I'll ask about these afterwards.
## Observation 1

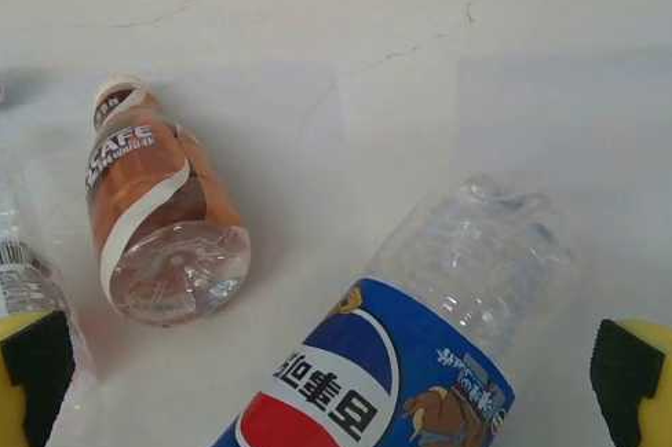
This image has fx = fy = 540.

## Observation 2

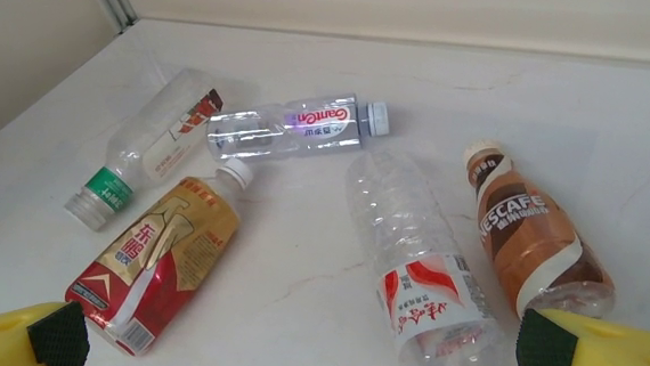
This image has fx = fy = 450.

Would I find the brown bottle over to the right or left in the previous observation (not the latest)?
left
